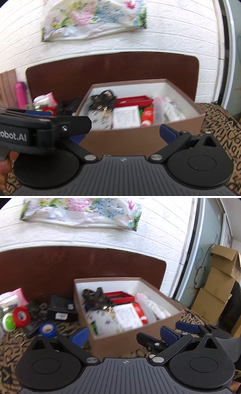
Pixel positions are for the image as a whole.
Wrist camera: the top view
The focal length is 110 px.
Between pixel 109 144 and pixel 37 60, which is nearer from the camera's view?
pixel 109 144

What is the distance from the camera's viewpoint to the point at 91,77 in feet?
1.44

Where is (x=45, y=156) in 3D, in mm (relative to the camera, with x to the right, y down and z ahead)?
(-46, 35, 48)

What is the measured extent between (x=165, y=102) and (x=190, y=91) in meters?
0.23

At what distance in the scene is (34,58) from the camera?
0.40m

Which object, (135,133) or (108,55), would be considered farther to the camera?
(108,55)

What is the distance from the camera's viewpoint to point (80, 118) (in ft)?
0.35

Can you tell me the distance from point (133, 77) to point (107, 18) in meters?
0.26

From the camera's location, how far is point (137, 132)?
204 millimetres

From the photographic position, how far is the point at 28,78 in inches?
16.86

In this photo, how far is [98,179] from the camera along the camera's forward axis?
40 millimetres

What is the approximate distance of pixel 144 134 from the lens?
0.21 metres

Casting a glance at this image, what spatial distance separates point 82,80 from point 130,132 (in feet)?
1.09

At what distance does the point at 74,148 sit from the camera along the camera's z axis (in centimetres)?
6.3

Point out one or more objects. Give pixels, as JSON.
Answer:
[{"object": "pink bottle", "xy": [21, 95]}]

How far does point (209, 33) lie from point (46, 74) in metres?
0.86

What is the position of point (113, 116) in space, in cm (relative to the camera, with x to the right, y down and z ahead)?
(-2.4, 4.7, 28.5)

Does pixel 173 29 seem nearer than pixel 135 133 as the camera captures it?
No
